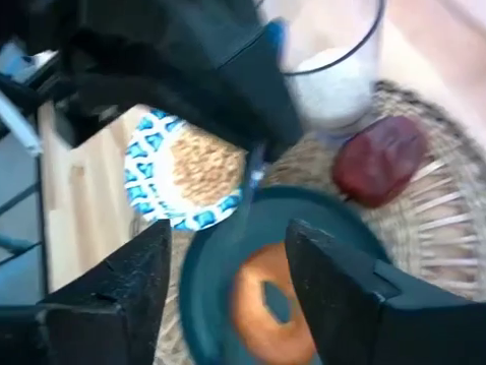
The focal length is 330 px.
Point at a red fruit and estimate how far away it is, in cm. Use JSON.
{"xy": [379, 163], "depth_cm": 25.0}
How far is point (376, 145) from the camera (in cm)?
25.3
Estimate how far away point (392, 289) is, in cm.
6.2
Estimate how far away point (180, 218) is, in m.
0.346
